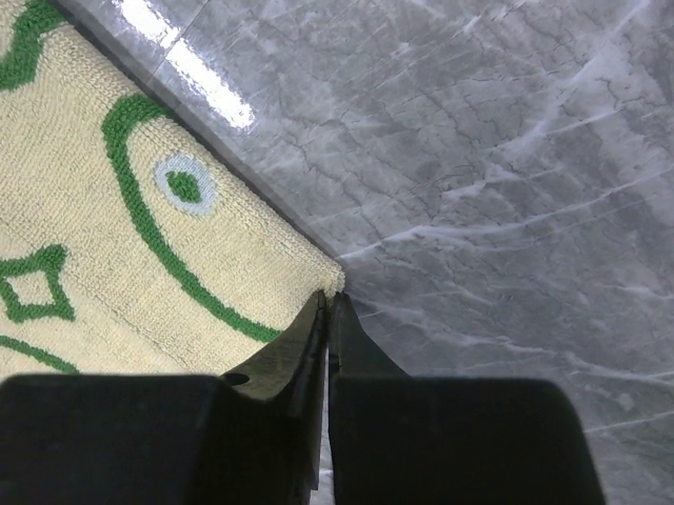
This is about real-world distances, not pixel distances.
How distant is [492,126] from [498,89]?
10mm

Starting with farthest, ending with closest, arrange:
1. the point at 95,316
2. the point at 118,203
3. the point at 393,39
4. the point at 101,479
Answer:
the point at 95,316 > the point at 118,203 > the point at 393,39 > the point at 101,479

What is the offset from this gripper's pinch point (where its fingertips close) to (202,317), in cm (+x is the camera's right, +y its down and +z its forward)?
(-4.7, 0.6, 0.4)

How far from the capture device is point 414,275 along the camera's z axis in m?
0.143

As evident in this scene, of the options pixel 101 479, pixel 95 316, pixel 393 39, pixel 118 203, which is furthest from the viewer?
pixel 95 316

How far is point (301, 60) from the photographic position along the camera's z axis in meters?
0.117

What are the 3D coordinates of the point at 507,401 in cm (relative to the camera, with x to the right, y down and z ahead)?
(1.3, 1.2, 3.2)

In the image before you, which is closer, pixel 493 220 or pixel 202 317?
pixel 493 220

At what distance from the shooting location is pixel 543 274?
0.137 metres

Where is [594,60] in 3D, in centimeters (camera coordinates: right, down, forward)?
(6.6, -5.0, 10.8)

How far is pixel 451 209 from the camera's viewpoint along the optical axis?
0.131m

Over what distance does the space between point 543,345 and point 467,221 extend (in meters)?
0.058

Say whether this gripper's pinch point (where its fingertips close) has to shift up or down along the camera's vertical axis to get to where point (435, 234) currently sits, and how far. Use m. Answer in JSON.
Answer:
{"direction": "up", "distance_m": 0.024}

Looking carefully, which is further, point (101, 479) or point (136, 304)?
point (136, 304)

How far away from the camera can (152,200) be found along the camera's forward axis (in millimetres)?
135

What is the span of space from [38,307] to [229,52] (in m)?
0.123

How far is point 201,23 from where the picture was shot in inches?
4.57

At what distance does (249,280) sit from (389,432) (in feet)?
0.391

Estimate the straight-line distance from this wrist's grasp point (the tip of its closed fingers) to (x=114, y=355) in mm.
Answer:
92

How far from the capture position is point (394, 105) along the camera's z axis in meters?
0.120

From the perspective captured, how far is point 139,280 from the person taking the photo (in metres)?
0.148

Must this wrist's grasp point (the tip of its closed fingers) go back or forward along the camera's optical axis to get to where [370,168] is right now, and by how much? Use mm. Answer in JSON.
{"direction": "back", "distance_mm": 21}

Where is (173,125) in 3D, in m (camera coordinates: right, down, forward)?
(-0.053, -0.038, 0.127)

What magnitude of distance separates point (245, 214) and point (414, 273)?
0.060 meters

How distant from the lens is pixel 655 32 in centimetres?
10.4

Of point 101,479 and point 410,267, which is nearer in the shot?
point 101,479
